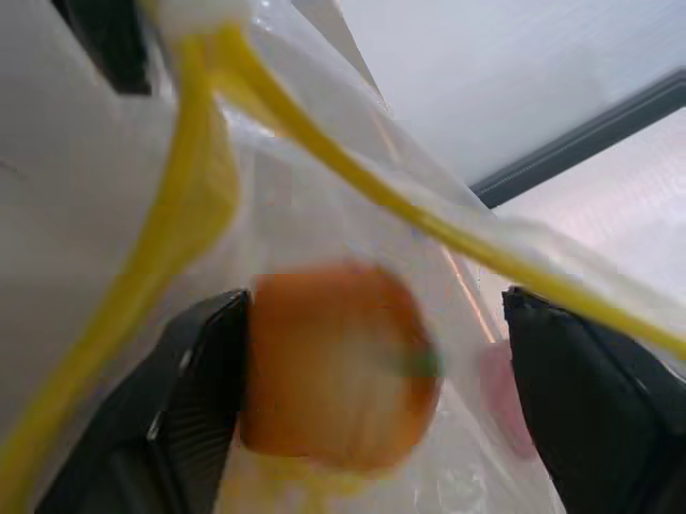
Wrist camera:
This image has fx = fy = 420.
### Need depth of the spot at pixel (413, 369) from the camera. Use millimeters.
86 millimeters.

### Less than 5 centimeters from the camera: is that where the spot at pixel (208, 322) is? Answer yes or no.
No.

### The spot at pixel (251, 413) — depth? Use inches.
3.3 inches.

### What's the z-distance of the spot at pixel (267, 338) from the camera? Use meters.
0.088 meters.

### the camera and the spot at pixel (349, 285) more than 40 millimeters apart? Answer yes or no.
Yes.

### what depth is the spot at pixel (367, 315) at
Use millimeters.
87 millimeters.

